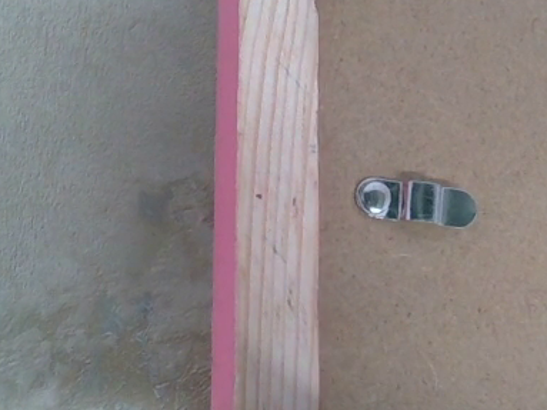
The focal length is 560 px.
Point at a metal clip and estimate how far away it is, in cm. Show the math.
Location: (386, 199)
Edges: (355, 194), (476, 208)
Size in pixels = sqrt((476 - 355)**2 + (208 - 194)**2) = 122 px
Physical size ~ 3.4 cm
Distance from the camera = focal length * physical size / size in pixels = 560 * 3.4 / 122 = 15.6 cm
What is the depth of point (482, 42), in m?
0.158
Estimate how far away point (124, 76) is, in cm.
15.1
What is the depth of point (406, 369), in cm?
15.0
